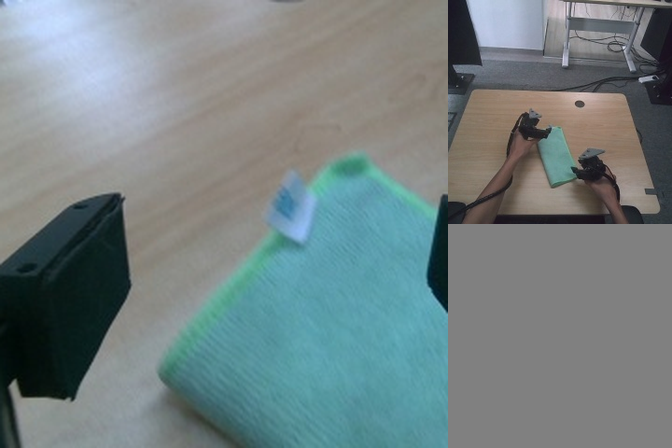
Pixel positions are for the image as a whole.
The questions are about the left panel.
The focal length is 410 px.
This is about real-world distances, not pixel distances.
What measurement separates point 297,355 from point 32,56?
228 mm

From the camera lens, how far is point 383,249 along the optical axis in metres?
0.17

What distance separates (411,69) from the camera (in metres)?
0.24

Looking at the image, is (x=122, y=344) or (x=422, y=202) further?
(x=422, y=202)

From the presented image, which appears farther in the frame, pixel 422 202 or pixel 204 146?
pixel 204 146

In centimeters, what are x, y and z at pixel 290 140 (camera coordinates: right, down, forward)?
(3.5, -4.3, 20.9)

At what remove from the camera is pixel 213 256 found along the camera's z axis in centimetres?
17.4

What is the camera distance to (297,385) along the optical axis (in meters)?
0.14

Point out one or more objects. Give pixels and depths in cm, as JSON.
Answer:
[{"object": "small white label", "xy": [288, 208], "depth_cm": 18.4}]

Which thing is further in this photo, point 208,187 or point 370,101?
point 370,101

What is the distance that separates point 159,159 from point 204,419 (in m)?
0.12

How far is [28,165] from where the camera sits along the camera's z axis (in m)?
0.20

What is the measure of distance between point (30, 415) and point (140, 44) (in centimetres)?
20.9

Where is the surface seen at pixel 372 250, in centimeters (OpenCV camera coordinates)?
(6.4, 1.2, 17.1)

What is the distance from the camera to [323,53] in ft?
0.81

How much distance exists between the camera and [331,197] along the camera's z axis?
0.612ft

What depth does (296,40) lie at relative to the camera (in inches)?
10.04

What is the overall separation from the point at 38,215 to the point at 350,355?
0.15 m
